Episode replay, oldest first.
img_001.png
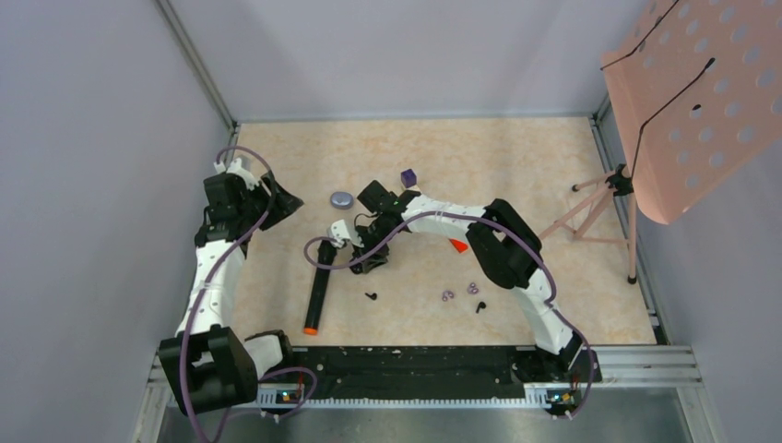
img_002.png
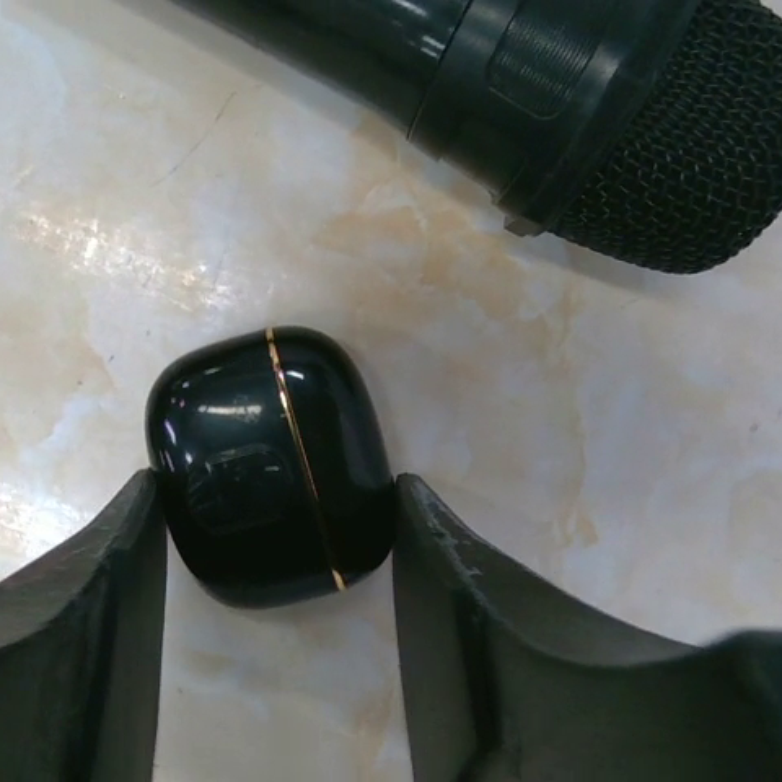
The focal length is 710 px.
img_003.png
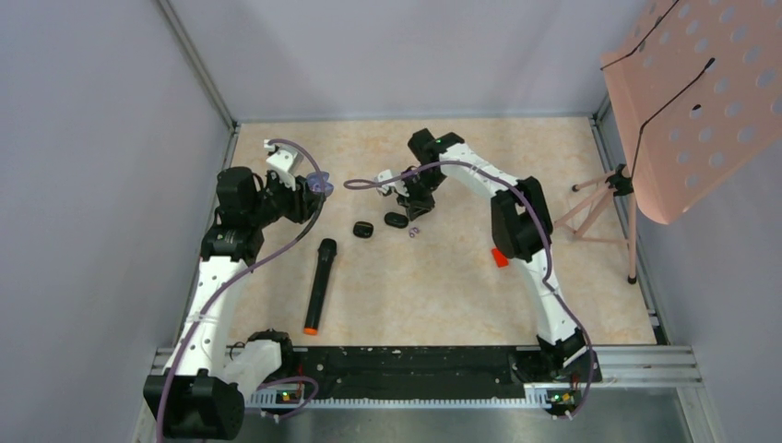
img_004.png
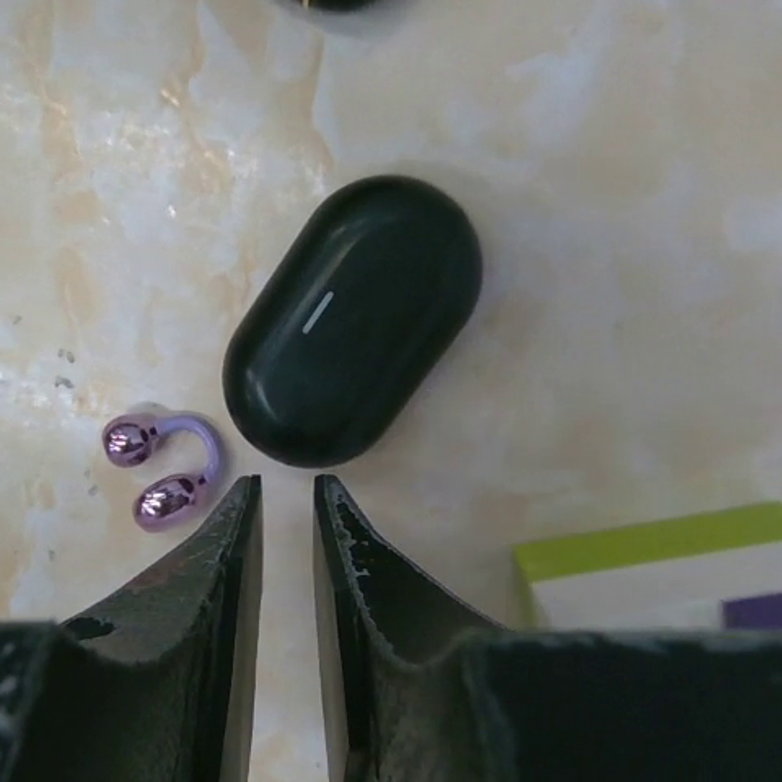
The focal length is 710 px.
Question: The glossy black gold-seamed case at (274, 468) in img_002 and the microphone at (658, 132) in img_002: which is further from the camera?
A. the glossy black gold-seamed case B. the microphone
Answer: A. the glossy black gold-seamed case

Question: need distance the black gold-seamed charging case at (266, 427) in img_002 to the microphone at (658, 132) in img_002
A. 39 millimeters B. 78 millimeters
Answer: B. 78 millimeters

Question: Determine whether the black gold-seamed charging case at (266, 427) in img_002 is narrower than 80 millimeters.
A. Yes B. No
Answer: A. Yes

